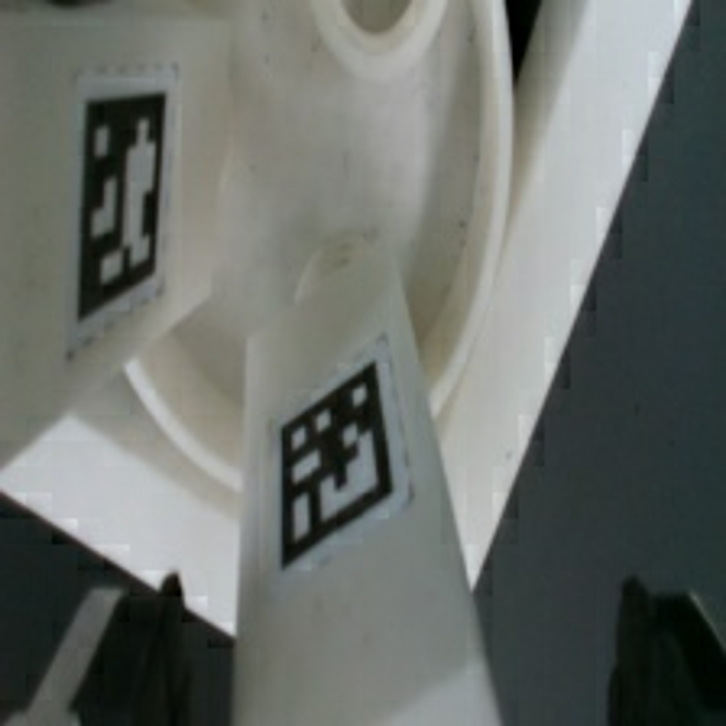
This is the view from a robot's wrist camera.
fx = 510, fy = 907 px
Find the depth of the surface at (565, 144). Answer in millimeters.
roughly 118 mm
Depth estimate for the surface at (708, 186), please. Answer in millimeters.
roughly 151 mm
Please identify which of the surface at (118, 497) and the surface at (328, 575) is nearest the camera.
the surface at (328, 575)
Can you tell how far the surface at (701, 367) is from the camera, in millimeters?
roughly 163 mm
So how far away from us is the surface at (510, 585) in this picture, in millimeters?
roughly 180 mm
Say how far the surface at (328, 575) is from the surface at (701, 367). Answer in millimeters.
roughly 141 mm
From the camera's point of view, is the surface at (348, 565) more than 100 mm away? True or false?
false
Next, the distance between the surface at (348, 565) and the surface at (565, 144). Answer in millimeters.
roughly 77 mm
